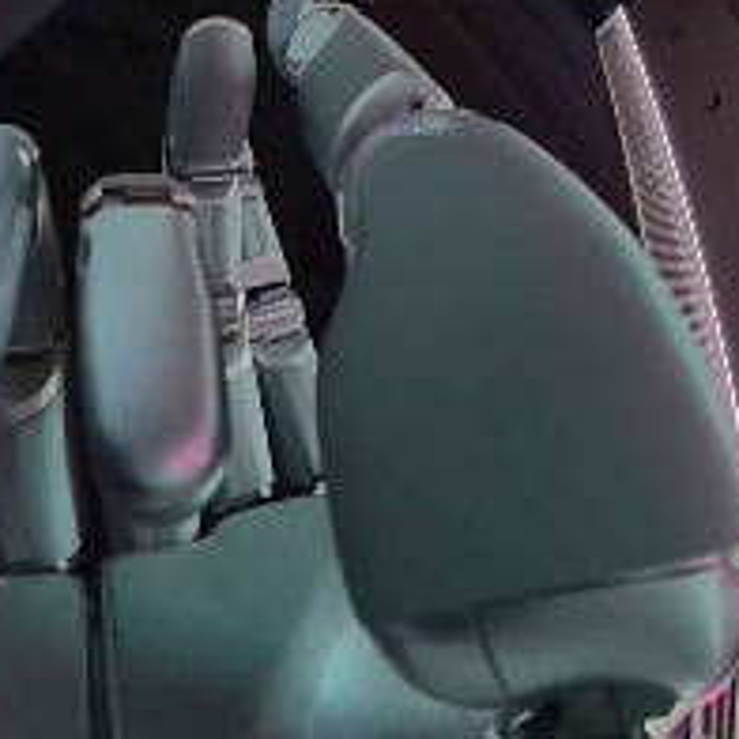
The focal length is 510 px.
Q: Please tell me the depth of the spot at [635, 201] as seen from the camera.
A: Close to 7.1 feet.
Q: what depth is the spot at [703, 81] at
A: The camera is 6.4 feet from the spot at [703, 81].
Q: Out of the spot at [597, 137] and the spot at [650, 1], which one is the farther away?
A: The spot at [650, 1] is the farther one.
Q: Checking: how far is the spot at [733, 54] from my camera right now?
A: Maybe 5.9 feet.
